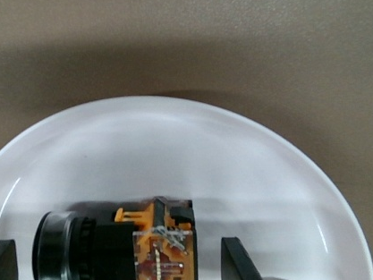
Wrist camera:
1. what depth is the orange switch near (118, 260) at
13.8 centimetres.
